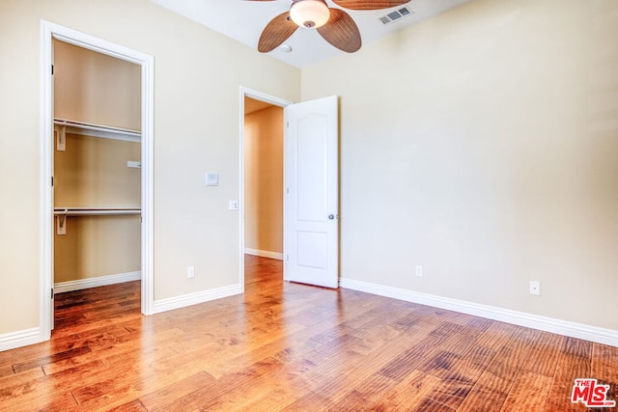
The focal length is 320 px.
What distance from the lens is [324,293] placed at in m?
3.81

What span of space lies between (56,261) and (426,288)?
4219mm

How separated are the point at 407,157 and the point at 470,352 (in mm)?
2005

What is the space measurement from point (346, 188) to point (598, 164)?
239cm

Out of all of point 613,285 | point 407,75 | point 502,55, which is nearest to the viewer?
point 613,285

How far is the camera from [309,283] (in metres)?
4.23

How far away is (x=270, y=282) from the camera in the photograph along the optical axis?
4.38m

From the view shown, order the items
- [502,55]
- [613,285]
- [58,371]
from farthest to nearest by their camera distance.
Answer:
[502,55] → [613,285] → [58,371]

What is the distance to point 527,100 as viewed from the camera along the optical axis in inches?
110

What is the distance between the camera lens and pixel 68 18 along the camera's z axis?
2.62 meters

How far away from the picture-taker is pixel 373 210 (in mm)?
3840

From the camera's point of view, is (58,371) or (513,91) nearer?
(58,371)

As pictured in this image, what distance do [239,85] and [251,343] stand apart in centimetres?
287

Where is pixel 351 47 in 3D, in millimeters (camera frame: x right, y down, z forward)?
(362, -1363, 2779)

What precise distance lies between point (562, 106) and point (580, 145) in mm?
351

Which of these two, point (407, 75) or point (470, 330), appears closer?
point (470, 330)

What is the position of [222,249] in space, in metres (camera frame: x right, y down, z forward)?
(-0.98, 0.50, 3.68)

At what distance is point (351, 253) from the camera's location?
4074 mm

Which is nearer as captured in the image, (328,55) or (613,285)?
(613,285)

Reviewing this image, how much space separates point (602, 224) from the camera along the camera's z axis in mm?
2496

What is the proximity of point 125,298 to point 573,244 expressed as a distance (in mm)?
4359

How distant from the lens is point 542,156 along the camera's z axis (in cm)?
273

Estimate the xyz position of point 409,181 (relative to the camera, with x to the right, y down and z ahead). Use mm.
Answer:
(1103, -264, 3529)
